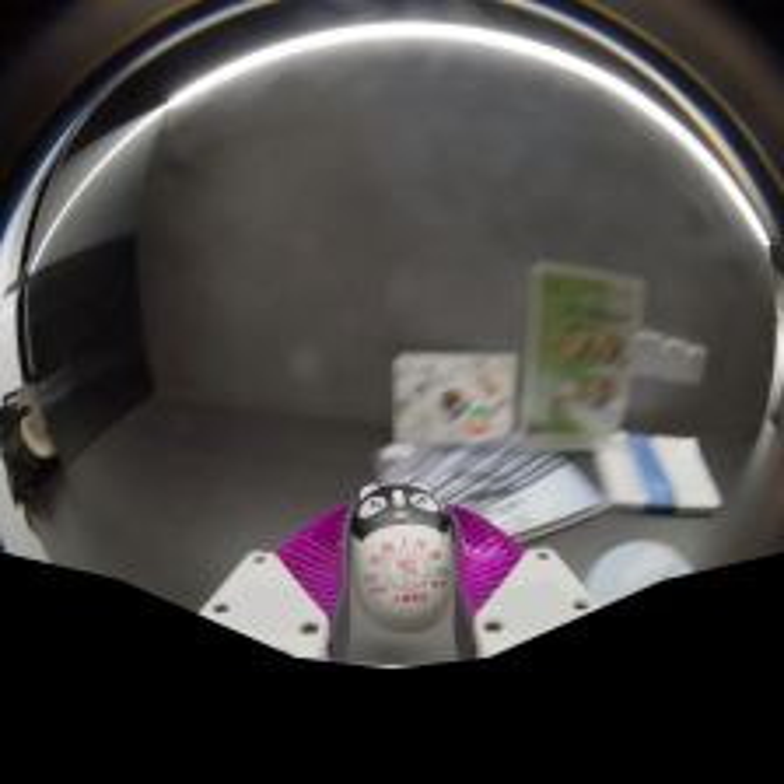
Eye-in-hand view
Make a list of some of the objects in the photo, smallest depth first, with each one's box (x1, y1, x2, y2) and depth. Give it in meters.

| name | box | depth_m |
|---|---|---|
| brochure | [522, 262, 644, 452] | 0.408 |
| white printed box | [392, 354, 518, 444] | 0.519 |

